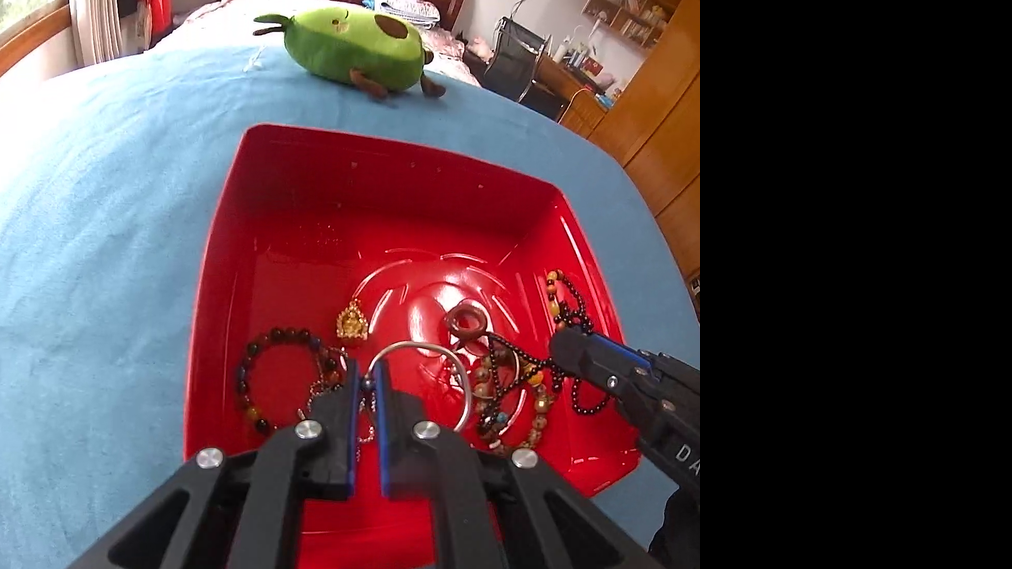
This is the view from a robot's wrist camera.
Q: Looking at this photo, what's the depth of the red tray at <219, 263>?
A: 148 mm.
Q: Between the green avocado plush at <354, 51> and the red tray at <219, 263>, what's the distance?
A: 308 mm.
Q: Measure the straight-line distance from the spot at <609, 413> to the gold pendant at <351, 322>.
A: 195 mm.
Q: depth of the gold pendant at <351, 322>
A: 192 mm.
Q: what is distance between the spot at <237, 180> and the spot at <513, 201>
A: 213 mm.
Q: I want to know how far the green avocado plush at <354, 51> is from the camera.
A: 298 mm.
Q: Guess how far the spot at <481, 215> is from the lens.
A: 251 mm.
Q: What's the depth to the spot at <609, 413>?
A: 152 mm.
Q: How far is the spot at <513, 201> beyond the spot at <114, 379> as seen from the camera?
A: 90 mm.
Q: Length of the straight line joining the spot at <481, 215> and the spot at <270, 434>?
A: 231 mm.
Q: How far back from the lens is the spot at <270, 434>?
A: 152 mm.
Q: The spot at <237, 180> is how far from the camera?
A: 167 mm.
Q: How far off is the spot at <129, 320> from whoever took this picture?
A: 165 mm.
